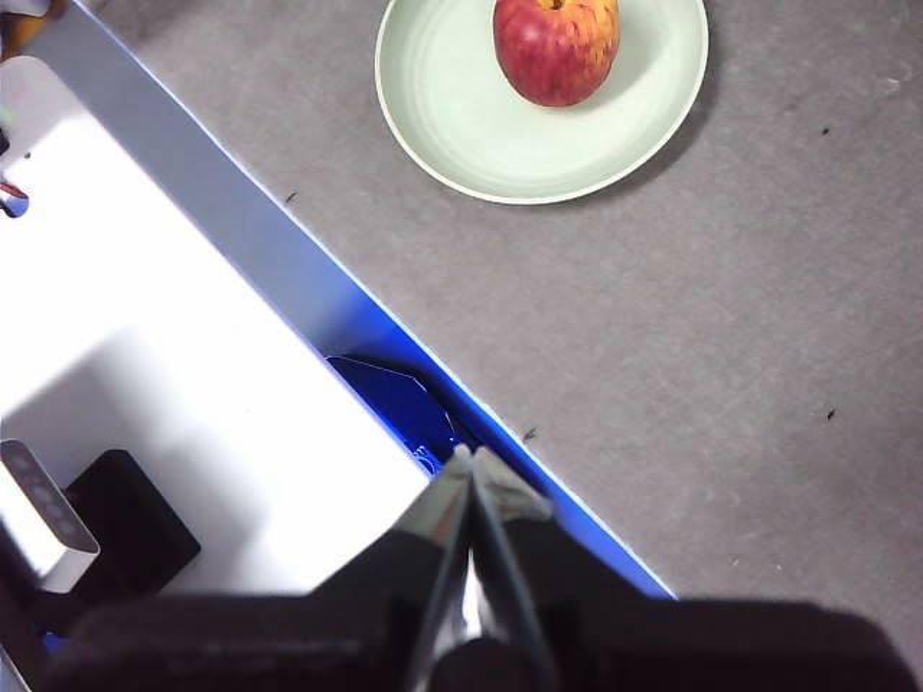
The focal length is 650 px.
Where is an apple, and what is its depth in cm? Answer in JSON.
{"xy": [555, 46], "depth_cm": 34.8}
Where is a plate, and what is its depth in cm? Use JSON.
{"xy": [498, 147], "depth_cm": 41.3}
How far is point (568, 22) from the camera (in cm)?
34.4
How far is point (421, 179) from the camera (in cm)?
41.9
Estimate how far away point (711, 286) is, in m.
0.379
